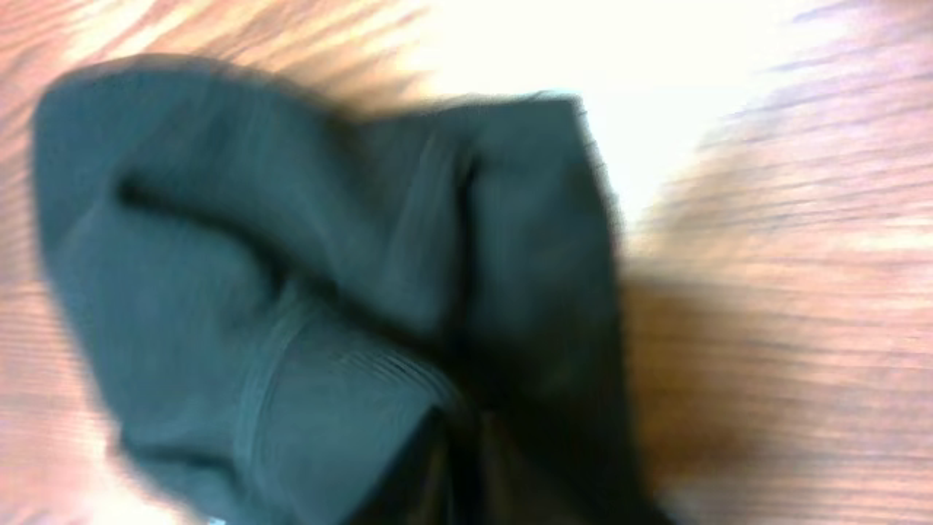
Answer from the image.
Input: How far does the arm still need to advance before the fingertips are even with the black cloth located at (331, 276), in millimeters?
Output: 77 mm.
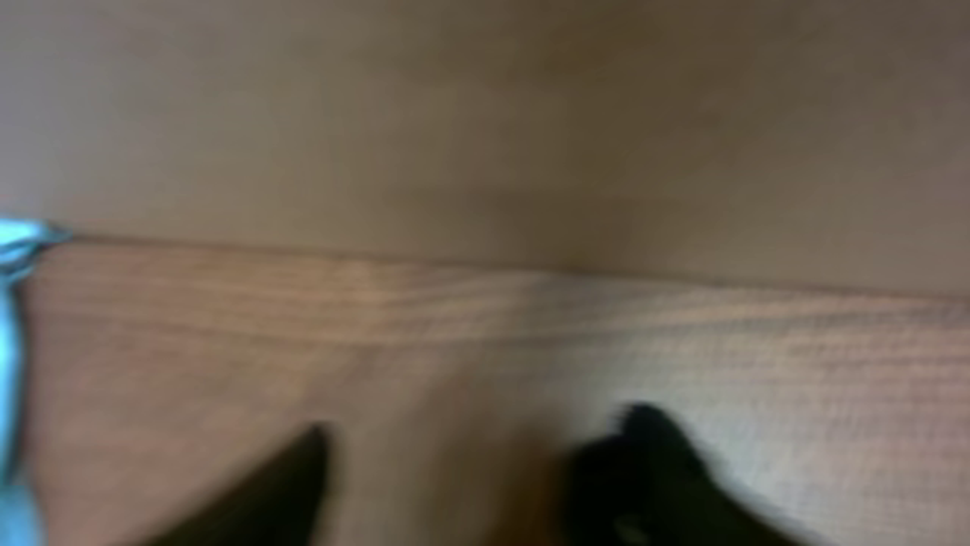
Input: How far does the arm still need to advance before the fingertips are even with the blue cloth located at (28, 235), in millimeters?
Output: 186 mm.
